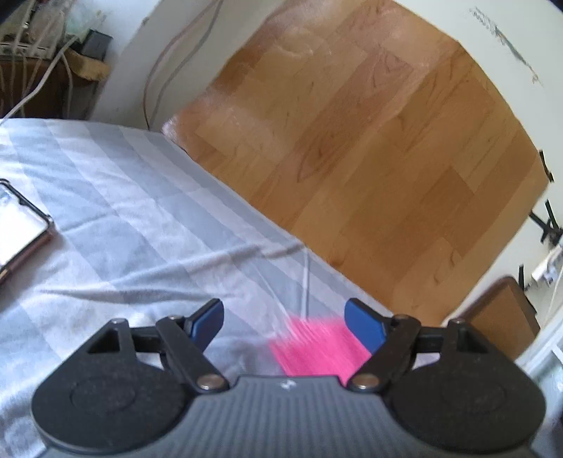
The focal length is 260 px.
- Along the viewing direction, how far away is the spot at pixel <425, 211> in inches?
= 18.3
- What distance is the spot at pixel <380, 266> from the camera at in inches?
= 20.0
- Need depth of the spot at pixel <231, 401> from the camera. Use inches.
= 1.9
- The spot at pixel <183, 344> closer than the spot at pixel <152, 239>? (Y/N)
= Y
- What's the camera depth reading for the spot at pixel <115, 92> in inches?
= 16.3
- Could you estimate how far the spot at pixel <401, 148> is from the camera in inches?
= 17.2
